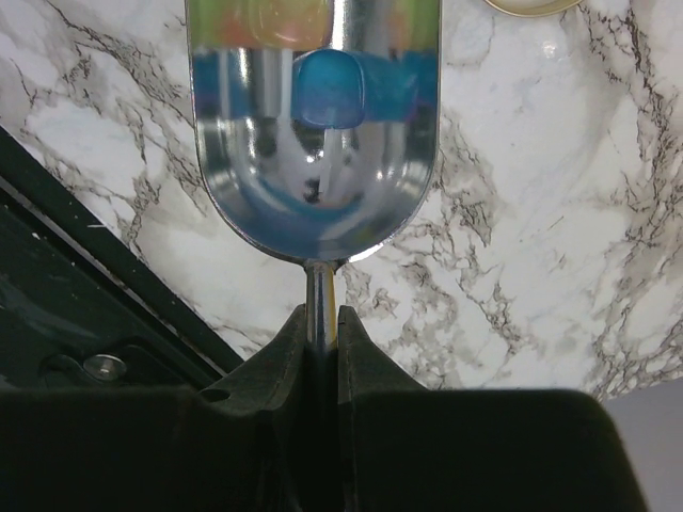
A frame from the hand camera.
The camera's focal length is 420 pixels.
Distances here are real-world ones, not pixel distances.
the spot at pixel <136, 435> → the spot at pixel <44, 143> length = 23.7 cm.
the spot at pixel <664, 80> distance from lens = 22.9 cm.
range to the spot at pixel <44, 143> = 21.1 cm.
Euclidean distance the spot at pixel <664, 80> to the spot at pixel <49, 216> = 35.5 cm.
depth separation the spot at pixel <202, 111> to the spot at pixel <447, 377> = 28.8 cm.
